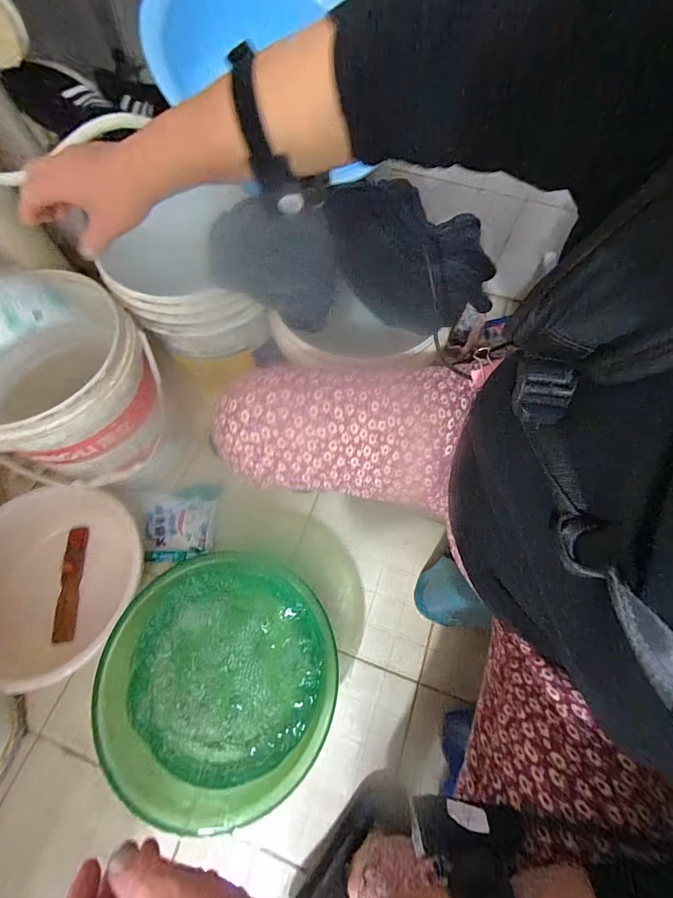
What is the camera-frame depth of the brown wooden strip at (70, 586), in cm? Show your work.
Opposite edges: (79, 526), (61, 644)
True size parallel to the image plane ≈ 23.9 cm
Size in pixels = √((79 − 61)² + (644 − 526)²) = 119 px
Focal length ≈ 370 px
Depth = focal length × true size ÷ size in pixels = 370 × 23.9 ÷ 119 = 74.3 cm
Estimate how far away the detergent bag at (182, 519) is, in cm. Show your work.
Opposite edges: (142, 522), (215, 522)
True size parallel to the image plane ≈ 15.6 cm
Size in pixels = 215 − 142 = 73 px
Depth = focal length × true size ÷ size in pixels = 370 × 15.6 ÷ 73 = 79.1 cm
